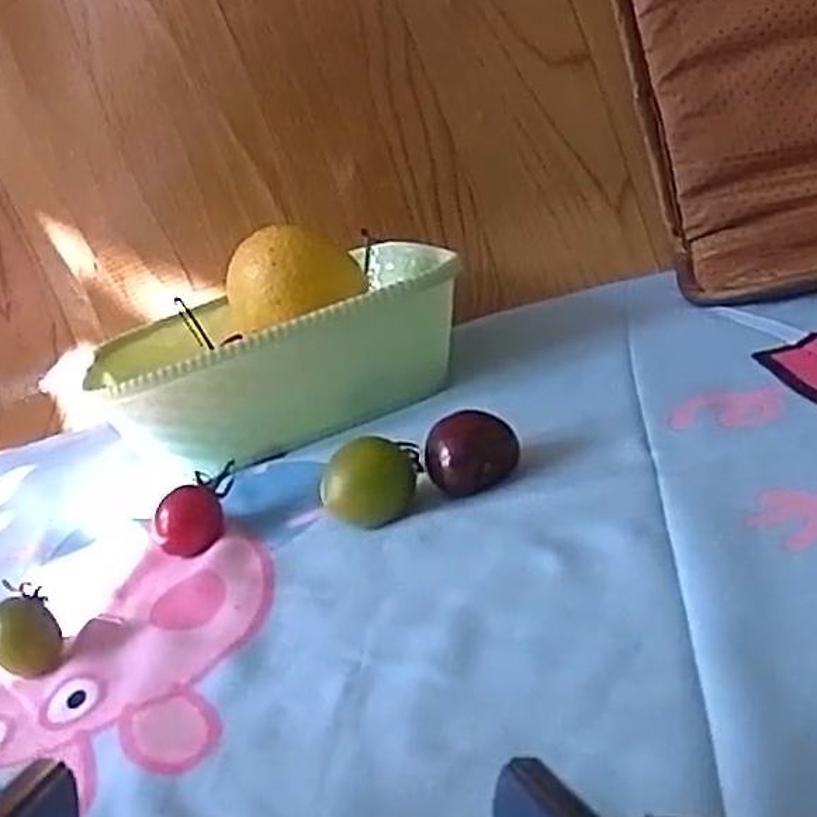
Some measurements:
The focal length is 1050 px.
- d(the pale green basket seen at (348, 363), the green plum seen at (371, 477)): 0.110m
- the green plum seen at (371, 477) width: 0.030m
- farther target (the pale green basket, the green plum seen at (371, 477)): The pale green basket
- camera range to the yellow citrus: 0.452m
